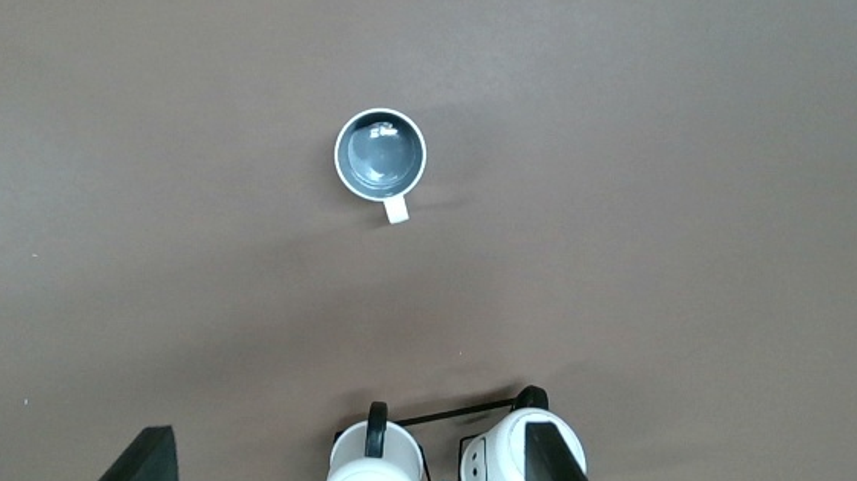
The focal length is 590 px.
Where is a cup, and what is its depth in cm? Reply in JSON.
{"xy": [381, 148], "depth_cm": 59.5}
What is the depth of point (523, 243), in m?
0.631
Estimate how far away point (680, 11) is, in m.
0.592
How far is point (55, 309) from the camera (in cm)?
65.2
